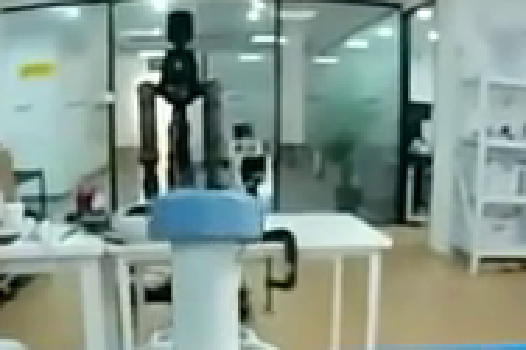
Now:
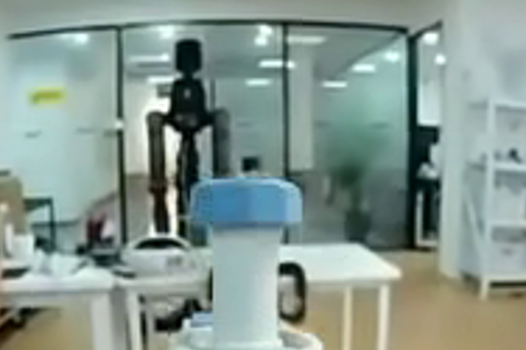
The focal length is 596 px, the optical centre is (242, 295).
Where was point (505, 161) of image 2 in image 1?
[497, 137]
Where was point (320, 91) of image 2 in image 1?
[311, 65]
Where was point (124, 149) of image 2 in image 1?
[115, 122]
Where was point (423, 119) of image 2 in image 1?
[415, 95]
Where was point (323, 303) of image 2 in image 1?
[312, 271]
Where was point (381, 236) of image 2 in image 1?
[372, 210]
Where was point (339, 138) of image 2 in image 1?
[331, 112]
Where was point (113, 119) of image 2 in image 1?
[104, 92]
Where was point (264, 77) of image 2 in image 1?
[256, 52]
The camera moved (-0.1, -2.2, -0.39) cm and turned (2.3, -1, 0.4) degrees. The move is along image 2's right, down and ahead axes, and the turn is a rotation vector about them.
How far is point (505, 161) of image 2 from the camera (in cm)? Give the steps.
Match in image 1: (497, 137)
Lens distortion: too large to triangulate
Depth ≈ 409.3 cm
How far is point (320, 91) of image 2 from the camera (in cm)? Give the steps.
Match in image 1: (311, 65)
Lens distortion: too large to triangulate
Depth ≈ 531.0 cm
